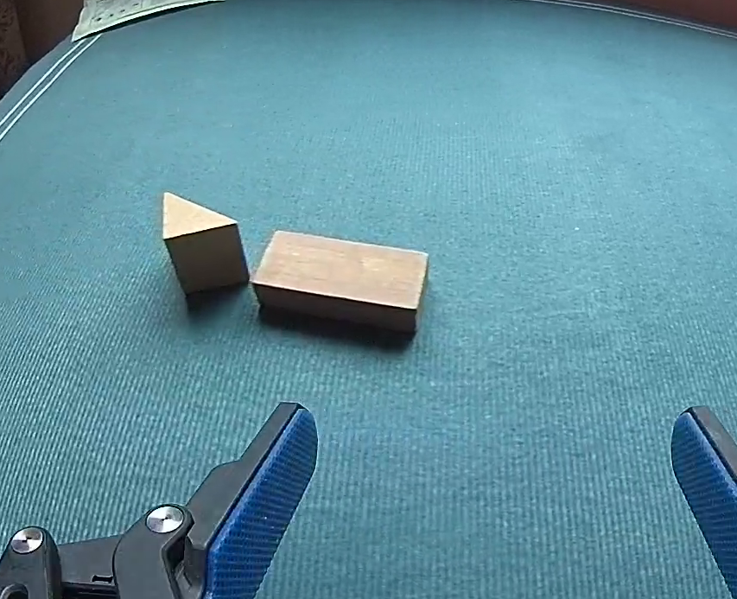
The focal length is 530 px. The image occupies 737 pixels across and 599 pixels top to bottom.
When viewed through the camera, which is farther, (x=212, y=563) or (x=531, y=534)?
(x=531, y=534)

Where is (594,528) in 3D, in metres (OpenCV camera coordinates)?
(0.064, 0.070, 0.138)

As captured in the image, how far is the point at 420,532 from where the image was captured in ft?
0.468

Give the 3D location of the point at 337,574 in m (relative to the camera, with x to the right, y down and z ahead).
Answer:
(-0.012, 0.077, 0.136)

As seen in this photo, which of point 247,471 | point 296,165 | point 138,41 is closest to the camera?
point 247,471

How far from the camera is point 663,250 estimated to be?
0.209 m

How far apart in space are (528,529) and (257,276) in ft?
0.405

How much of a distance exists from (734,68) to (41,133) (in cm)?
54.0

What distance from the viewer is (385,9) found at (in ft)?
1.263

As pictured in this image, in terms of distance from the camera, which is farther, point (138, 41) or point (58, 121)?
point (138, 41)

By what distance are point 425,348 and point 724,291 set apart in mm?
134

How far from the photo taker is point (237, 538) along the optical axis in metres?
0.081

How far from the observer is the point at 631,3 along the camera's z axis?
1.400 ft

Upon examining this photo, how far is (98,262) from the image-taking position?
216mm

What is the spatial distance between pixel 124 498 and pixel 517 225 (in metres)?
0.187

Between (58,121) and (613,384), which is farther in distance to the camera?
(58,121)

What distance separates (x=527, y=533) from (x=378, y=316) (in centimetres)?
8.7

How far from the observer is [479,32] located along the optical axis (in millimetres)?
357

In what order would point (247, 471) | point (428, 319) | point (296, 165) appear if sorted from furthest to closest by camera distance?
point (296, 165), point (428, 319), point (247, 471)

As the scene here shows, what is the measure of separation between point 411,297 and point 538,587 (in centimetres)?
10.1

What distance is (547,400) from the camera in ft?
0.550

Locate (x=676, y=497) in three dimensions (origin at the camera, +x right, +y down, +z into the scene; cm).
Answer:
(9.4, 6.5, 13.9)

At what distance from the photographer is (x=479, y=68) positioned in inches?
12.49
